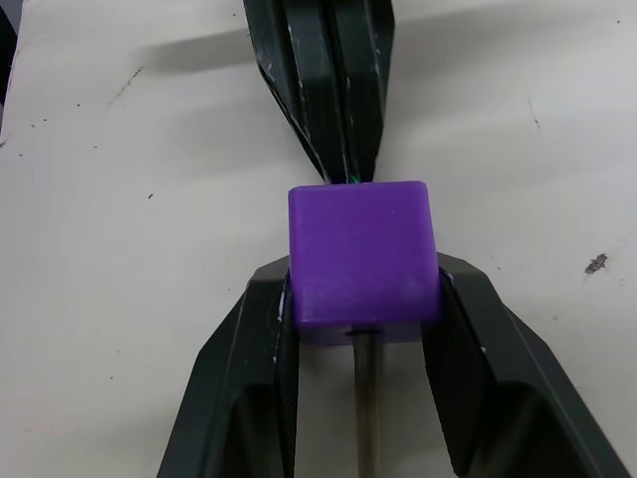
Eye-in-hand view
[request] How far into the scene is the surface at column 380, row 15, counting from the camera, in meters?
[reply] 0.090
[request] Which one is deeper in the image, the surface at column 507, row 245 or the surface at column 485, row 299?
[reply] surface at column 507, row 245
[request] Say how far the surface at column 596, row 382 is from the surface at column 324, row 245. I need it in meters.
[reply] 0.069
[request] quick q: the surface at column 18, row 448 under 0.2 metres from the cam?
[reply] Yep.
